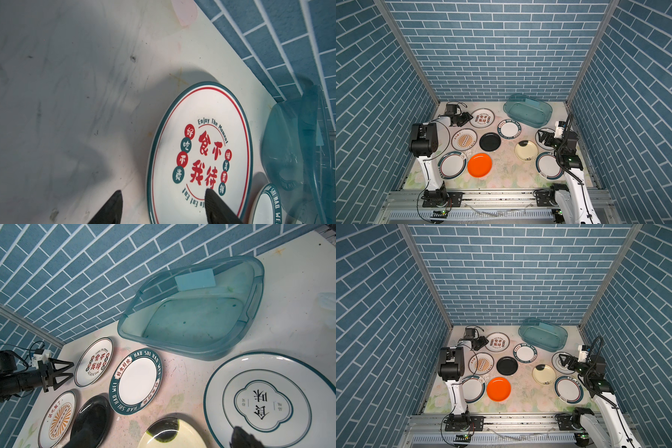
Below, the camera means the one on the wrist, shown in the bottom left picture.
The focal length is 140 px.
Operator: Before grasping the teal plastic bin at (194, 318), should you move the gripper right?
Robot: yes
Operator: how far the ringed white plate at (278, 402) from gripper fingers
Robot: 9.8 inches
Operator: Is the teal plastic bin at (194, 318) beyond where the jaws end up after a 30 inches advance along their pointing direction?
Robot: no
